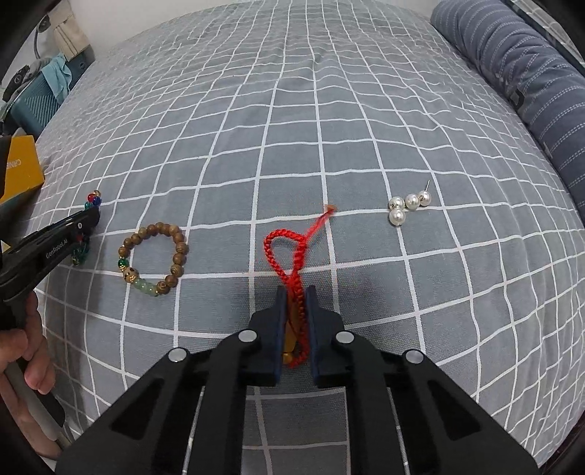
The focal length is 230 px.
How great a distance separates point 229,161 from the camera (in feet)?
0.576

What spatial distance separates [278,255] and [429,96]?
1.036ft

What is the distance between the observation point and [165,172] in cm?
17.5

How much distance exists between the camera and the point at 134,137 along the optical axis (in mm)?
210

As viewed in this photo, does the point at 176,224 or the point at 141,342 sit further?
the point at 176,224

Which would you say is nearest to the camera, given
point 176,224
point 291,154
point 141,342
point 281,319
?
point 281,319

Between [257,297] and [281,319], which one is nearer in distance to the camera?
[281,319]

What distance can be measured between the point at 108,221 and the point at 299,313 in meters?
0.193

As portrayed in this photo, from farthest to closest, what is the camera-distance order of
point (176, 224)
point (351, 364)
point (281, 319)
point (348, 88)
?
point (348, 88), point (176, 224), point (281, 319), point (351, 364)

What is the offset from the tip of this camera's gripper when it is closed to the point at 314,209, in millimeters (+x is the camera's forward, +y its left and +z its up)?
(22, -10, 56)

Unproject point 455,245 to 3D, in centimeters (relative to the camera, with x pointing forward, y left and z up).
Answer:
(13.7, -11.6, -0.6)

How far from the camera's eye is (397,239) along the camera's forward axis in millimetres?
140

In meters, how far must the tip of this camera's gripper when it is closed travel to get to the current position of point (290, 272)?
0.018

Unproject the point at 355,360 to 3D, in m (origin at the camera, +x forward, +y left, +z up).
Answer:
(0.064, -0.019, -0.040)

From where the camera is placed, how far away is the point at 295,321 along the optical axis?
112mm

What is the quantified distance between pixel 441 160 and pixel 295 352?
0.674 ft

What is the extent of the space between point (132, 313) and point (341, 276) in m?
0.145

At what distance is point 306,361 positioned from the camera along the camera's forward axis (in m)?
0.110

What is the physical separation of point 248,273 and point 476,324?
0.528 ft

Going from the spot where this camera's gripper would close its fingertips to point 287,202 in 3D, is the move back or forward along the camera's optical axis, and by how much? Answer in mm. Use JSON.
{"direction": "forward", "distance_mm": 25}

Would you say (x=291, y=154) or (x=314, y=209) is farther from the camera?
(x=291, y=154)

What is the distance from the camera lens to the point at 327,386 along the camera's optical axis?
0.065 meters

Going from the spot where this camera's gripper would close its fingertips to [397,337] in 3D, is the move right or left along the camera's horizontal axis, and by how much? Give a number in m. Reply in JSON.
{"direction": "right", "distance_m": 0.057}

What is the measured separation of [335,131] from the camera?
0.624 feet

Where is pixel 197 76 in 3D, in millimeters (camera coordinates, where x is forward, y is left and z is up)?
(276, 168, 270)

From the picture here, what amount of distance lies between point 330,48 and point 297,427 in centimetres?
51.9

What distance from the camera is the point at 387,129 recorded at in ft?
0.638
